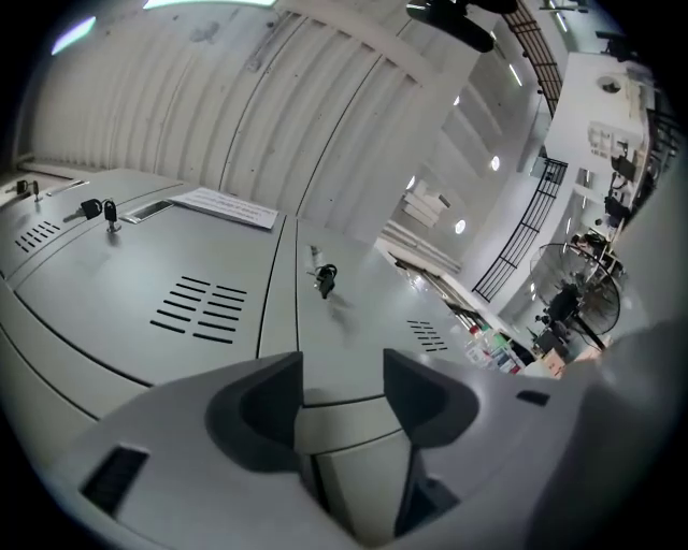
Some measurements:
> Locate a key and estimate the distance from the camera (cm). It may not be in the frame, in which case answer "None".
(326, 278), 17.8 cm
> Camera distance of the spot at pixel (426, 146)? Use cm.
107.4
